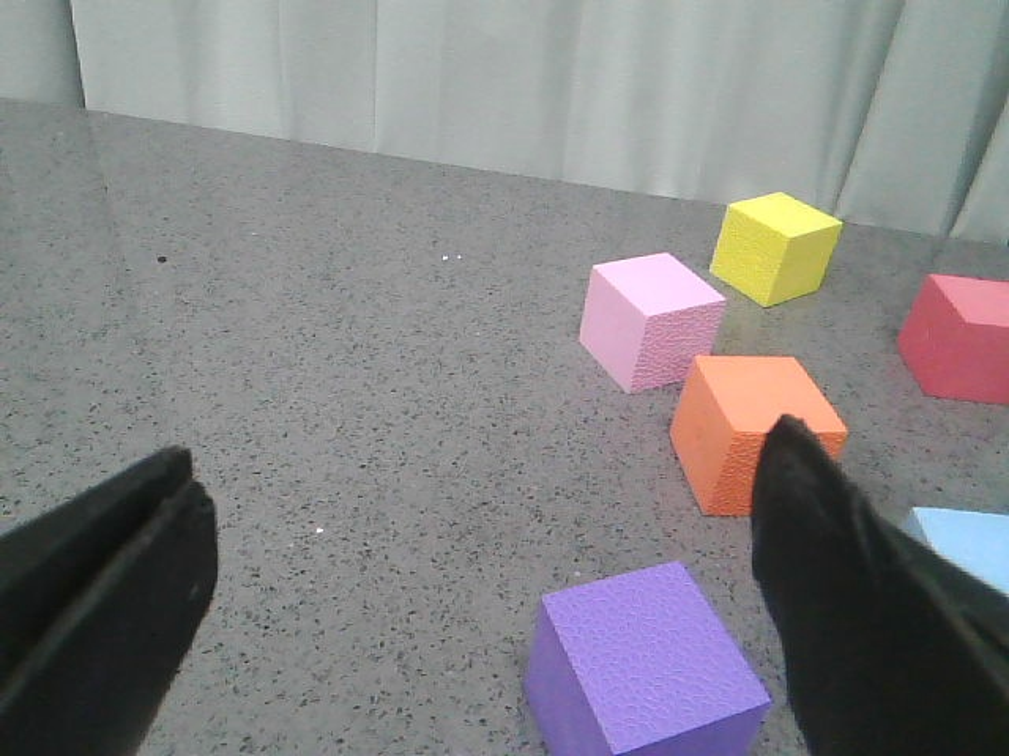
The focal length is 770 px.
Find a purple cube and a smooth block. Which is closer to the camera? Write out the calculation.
Purple cube: pixel (639, 663), depth ≈ 26.6 cm
Smooth block: pixel (965, 544), depth ≈ 32.8 cm
Depths: 26.6 < 32.8
Closer: purple cube
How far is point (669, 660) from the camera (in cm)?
26.8
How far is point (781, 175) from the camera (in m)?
0.72
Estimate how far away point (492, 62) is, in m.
0.69
